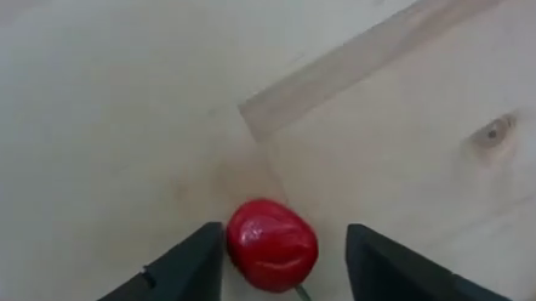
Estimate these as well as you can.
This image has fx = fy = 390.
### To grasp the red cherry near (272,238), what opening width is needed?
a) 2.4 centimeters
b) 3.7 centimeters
a

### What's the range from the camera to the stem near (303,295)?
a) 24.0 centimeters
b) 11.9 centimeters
b

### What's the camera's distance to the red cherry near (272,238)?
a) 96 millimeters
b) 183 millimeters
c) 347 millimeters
a

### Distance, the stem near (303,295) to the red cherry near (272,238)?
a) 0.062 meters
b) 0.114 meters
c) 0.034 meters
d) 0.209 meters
c

